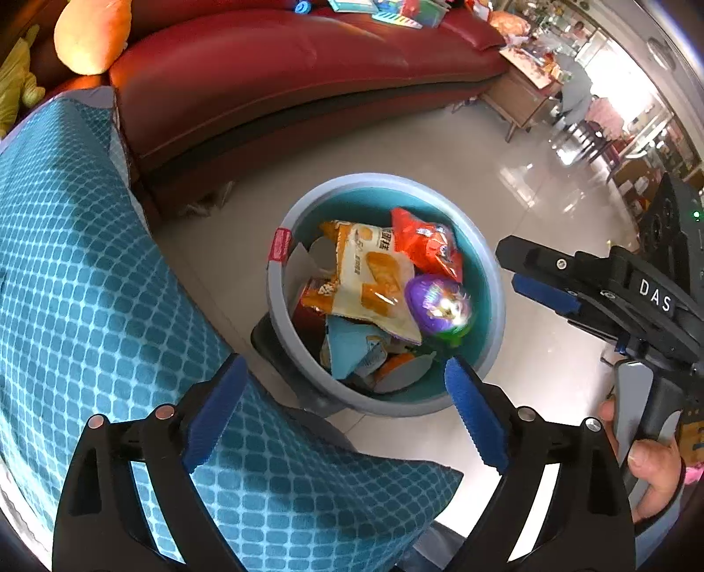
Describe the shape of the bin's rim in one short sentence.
The bin's rim is round.
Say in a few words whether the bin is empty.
No, it has items inside.
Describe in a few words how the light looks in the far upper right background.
Very bright and overexposed.
Camera-to-purple egg @ [438, 304] range? Round it.
0.22 meters
